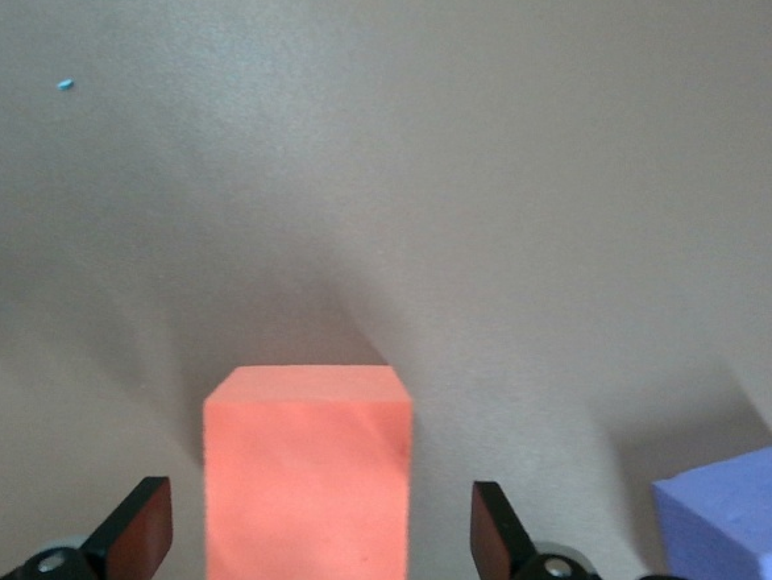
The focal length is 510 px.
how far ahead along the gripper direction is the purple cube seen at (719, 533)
0.016 m
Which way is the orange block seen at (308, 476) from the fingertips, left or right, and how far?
left: 0.003 m
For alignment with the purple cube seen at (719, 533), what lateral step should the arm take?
right: 0.141 m
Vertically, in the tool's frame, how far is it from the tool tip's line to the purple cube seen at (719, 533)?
down: 0.018 m
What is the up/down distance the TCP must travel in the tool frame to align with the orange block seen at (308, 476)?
up: 0.015 m
